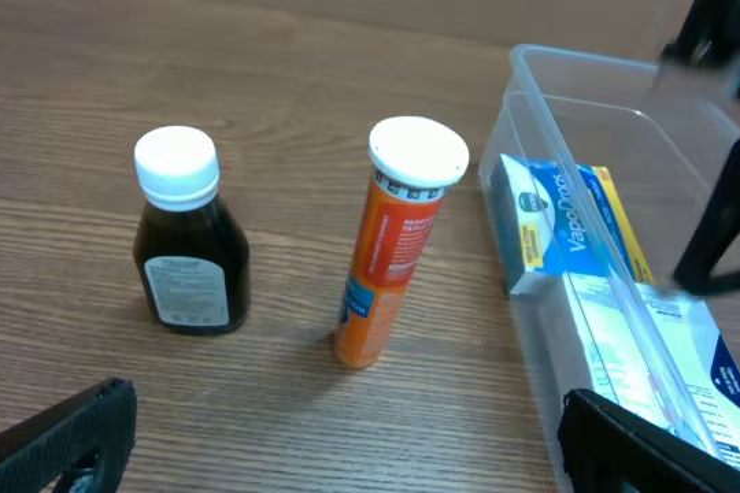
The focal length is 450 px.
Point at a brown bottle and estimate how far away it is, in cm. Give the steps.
Position in the image: (191, 244)
Edges: (139, 230), (240, 230)
Apparent span = 240 - 139 = 101 px
True span ~ 4.2 cm
Depth = focal length * true span / apparent span = 450 * 4.2 / 101 = 18.7 cm
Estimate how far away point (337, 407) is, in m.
0.223
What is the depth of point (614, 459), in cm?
7.7
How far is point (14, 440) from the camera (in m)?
0.065
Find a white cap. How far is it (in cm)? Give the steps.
Position in the image: (176, 155)
Edges: (176, 126), (176, 210)
Apparent span = 210 - 126 = 84 px
True span ~ 3.3 cm
Depth = focal length * true span / apparent span = 450 * 3.3 / 84 = 17.7 cm
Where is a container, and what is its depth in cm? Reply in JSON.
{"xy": [420, 155], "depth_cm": 14.3}
